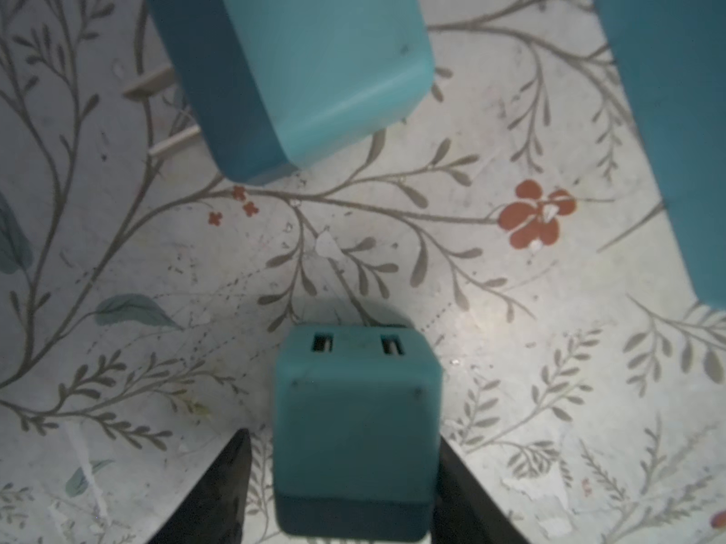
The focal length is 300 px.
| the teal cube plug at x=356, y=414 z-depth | 7.0 centimetres. |
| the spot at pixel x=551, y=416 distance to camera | 10.2 centimetres. |
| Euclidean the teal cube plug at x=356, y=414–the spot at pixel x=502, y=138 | 7.5 centimetres. |
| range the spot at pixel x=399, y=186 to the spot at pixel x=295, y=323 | 4.8 centimetres. |
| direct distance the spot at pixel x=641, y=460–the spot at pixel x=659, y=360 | 3.3 centimetres. |
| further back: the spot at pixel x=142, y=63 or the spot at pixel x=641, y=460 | The spot at pixel x=641, y=460. |
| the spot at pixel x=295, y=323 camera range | 9.2 centimetres. |
